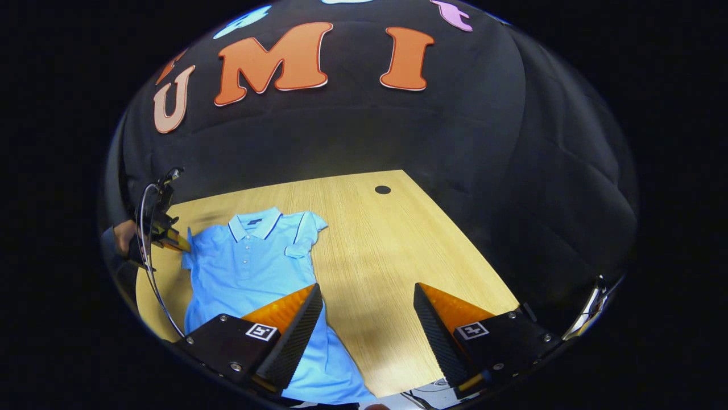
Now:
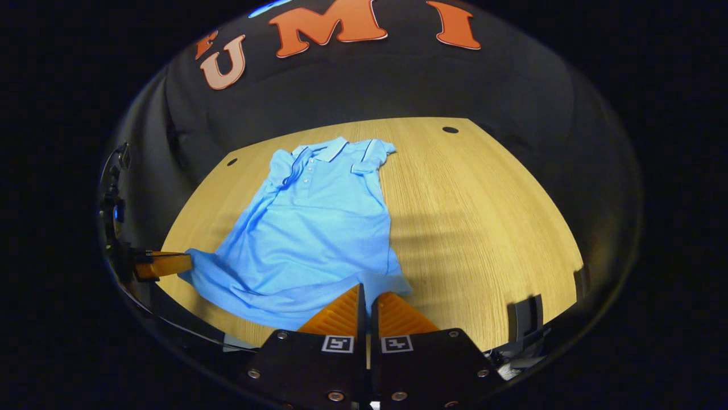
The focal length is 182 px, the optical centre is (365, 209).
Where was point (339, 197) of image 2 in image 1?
[277, 282]
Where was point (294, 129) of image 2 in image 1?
[231, 187]
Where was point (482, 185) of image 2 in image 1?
[411, 257]
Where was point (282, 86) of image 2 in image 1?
[219, 142]
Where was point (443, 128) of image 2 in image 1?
[376, 189]
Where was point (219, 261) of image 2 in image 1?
hidden
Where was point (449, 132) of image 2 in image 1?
[381, 194]
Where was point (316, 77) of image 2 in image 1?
[251, 134]
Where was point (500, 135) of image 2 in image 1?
[435, 183]
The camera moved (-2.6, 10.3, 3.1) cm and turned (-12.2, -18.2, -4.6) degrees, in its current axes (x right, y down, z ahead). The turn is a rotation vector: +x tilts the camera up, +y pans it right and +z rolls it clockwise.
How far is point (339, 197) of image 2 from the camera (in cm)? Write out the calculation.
Match in image 1: (277, 282)
Lens distortion: too large to triangulate
Depth by eye ~ 32.3 cm
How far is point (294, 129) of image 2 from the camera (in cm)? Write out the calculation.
Match in image 1: (231, 187)
Lens distortion: too large to triangulate
Depth by eye ~ 62.0 cm
